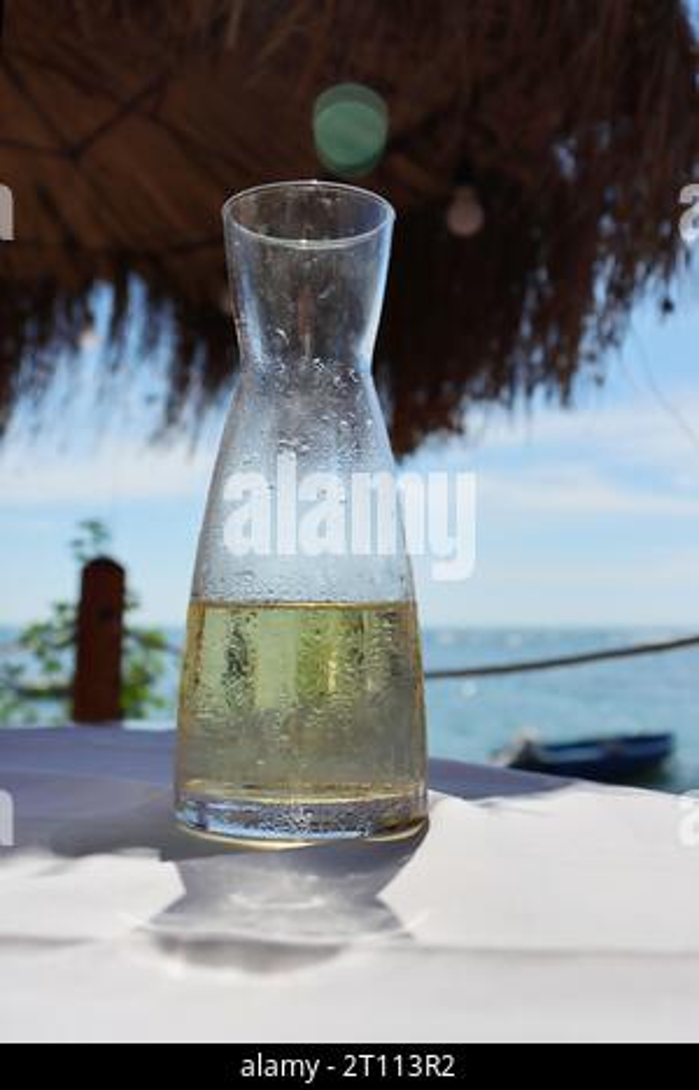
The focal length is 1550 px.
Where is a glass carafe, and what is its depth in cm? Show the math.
Position in the image: (304, 550)
Edge pixels: (299, 839), (308, 182)
Apparent size = sqrt((308 - 299)^2 + (839 - 182)^2) = 657 px
Actual size ≈ 22.2 cm
Depth = focal length * actual size / apparent size = 1550 * 22.2 / 657 = 52.4 cm
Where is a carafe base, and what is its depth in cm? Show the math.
Position in the image: (301, 820)
Edge pixels: (178, 820), (425, 820)
Apparent size = 425 - 178 = 247 px
Actual size ≈ 7.8 cm
Depth = focal length * actual size / apparent size = 1550 * 7.8 / 247 = 48.9 cm
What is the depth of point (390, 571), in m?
0.54
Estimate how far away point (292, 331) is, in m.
0.53
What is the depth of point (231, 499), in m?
0.55
